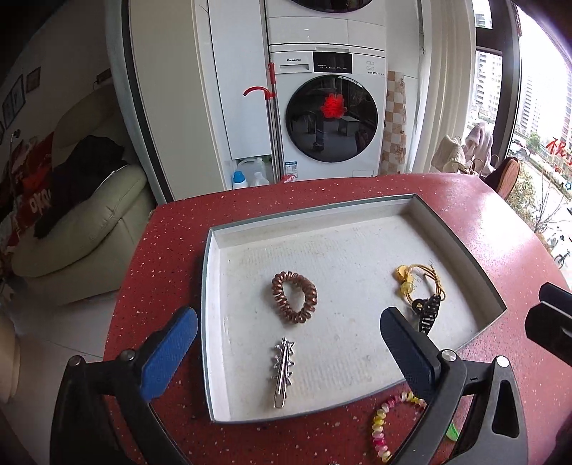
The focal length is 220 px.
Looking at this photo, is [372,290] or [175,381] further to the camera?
[372,290]

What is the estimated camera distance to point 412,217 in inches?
11.58

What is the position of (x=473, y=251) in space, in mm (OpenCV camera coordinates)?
(274, 11, 241)

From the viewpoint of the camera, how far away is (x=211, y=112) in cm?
71.1

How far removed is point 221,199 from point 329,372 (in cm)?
31.8

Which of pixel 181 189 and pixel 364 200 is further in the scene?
pixel 181 189

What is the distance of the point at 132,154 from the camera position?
0.892m

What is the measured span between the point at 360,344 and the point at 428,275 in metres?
0.116

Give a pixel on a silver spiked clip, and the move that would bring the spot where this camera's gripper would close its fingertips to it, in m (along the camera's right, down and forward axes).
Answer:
(283, 370), offset (-0.004, 0.069, 0.030)

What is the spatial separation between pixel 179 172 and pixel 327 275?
858 millimetres

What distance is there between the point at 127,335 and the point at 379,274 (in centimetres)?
30.4

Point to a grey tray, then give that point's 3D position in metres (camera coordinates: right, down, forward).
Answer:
[315, 211], at (0.033, -0.041, 0.271)

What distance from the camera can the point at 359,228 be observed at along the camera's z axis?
0.934 feet

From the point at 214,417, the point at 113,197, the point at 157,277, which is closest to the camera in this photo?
the point at 214,417

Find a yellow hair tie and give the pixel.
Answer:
(418,277)

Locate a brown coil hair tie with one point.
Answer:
[294, 298]

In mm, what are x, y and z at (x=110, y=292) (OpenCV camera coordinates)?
(-942, 253, 866)

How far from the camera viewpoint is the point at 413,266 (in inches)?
8.63

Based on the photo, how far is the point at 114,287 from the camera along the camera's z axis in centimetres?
74.7

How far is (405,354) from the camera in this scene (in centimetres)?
7.7

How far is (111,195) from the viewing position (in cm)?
59.6
